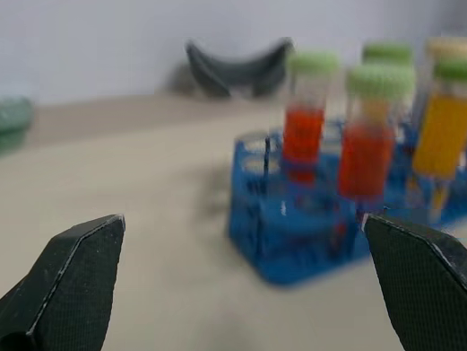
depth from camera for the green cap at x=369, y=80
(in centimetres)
Roughly 19.9 centimetres.

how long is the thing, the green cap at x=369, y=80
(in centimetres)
Maybe 3.6 centimetres.

